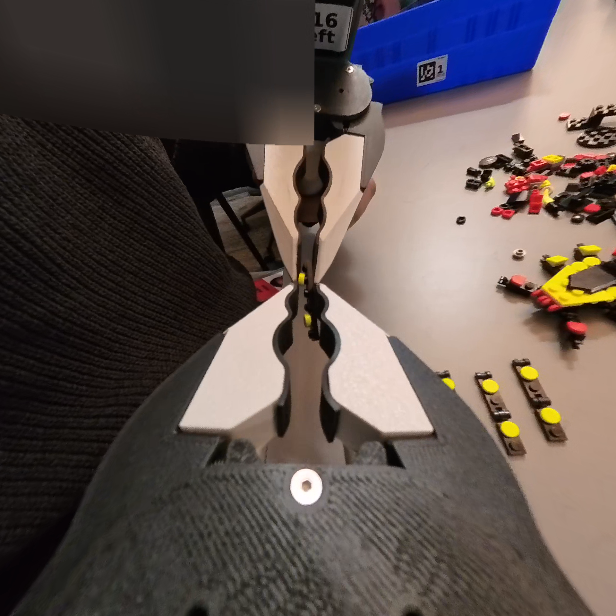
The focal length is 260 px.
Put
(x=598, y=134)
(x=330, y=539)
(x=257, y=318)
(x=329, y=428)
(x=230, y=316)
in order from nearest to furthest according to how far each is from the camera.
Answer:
(x=330, y=539), (x=329, y=428), (x=257, y=318), (x=230, y=316), (x=598, y=134)

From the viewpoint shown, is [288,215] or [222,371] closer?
[222,371]

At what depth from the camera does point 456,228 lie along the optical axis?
0.798 ft

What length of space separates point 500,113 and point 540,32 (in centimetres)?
11.9

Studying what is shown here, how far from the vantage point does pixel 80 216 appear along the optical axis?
0.158 m

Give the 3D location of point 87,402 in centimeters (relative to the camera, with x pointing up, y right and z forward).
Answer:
(-5.3, -12.5, 14.6)

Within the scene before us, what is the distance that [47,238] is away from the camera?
13.9 cm

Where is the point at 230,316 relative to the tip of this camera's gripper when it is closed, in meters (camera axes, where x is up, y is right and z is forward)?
(-0.022, -0.069, 0.076)

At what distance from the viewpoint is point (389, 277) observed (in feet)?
0.767

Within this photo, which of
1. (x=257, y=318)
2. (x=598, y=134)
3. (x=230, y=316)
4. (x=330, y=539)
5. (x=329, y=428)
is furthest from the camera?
(x=598, y=134)

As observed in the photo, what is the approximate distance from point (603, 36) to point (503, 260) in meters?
0.441

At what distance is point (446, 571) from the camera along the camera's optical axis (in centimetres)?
4.0

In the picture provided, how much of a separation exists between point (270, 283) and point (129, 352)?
0.210 meters

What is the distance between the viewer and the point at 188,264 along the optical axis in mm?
208

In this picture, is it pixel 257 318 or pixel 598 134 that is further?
pixel 598 134

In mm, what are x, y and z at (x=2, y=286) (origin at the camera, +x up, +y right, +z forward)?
(10, -143, 121)

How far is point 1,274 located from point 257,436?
149mm

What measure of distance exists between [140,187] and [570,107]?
0.453 metres

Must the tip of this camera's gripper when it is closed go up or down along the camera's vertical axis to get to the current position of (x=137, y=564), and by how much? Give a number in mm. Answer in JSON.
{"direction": "down", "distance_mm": 55}

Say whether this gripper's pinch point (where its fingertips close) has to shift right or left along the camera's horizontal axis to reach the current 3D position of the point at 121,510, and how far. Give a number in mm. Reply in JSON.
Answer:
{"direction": "left", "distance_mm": 36}

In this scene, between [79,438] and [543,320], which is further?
[543,320]

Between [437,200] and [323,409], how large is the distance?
0.901ft

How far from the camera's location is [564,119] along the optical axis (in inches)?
11.13

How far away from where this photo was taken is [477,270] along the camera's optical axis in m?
0.211

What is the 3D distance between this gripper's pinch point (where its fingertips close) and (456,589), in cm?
12.9

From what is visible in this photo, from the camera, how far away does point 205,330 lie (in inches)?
8.22

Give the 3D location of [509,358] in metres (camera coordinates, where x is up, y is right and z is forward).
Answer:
(-0.033, 0.131, 0.169)
